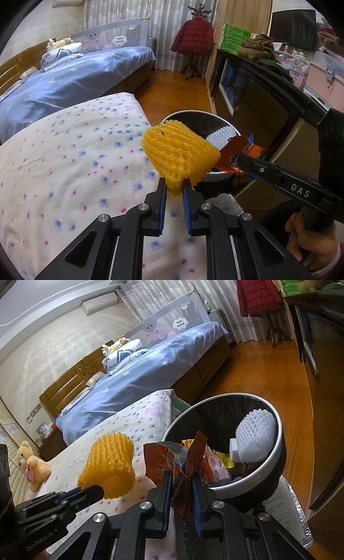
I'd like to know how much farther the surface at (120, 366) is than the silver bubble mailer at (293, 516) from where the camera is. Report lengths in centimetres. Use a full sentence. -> Subtracting the depth of the silver bubble mailer at (293, 516) from that of the surface at (120, 366) gives 152.9cm.
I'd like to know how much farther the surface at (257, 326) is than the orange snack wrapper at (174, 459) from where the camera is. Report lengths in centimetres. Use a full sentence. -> Subtracting the depth of the orange snack wrapper at (174, 459) from that of the surface at (257, 326) gives 162.5cm.
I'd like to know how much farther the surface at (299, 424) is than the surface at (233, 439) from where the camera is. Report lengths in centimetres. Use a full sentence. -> Subtracting the depth of the surface at (233, 439) from that of the surface at (299, 424) gives 33.8cm.
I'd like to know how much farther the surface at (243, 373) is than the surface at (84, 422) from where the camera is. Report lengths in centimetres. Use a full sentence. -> Subtracting the depth of the surface at (84, 422) from that of the surface at (243, 373) gives 63.8cm.
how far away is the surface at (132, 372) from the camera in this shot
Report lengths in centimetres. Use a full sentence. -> The scene depth at the surface at (132, 372) is 82.2cm.
